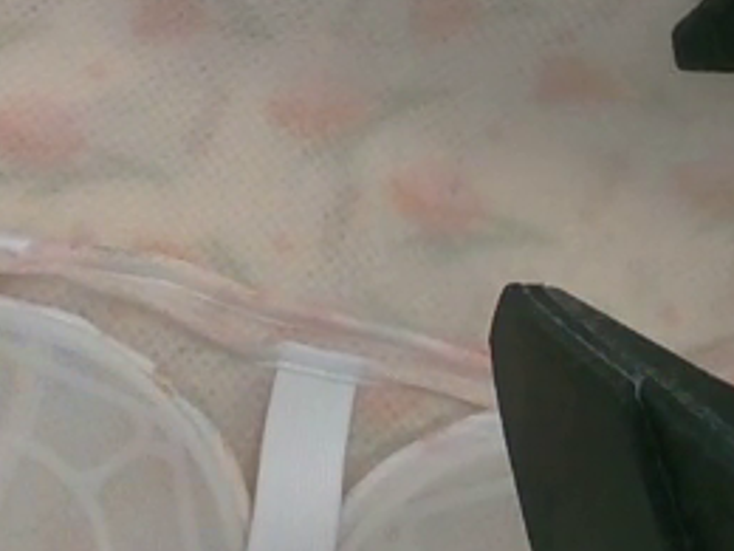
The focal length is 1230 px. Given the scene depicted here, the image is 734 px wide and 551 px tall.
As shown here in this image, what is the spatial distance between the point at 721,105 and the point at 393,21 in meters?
0.10

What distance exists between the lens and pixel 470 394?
344 millimetres

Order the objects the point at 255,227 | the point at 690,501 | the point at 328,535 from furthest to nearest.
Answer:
the point at 255,227
the point at 328,535
the point at 690,501

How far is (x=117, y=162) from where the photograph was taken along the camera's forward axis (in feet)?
1.14

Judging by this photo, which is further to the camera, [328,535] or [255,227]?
[255,227]

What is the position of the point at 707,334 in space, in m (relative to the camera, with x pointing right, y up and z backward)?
(0.097, -0.016, -0.379)

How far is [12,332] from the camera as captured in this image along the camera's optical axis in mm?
312

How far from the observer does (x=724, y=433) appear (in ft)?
0.34

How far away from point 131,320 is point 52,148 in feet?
0.20

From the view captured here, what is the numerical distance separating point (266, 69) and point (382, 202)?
5.2 cm

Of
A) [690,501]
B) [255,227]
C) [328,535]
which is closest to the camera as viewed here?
[690,501]

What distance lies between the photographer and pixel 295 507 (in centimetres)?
32.3

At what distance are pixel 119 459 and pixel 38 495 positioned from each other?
2.6cm

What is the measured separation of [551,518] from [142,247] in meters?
0.23

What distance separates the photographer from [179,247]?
0.35 m

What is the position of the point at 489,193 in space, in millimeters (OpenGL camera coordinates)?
(35, 25, -372)

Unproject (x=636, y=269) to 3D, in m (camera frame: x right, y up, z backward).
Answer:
(0.078, 0.003, -0.378)

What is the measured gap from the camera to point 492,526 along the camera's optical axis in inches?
13.55

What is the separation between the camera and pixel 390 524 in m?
0.33

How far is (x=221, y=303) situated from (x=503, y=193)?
0.09m

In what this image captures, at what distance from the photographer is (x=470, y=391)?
1.131ft
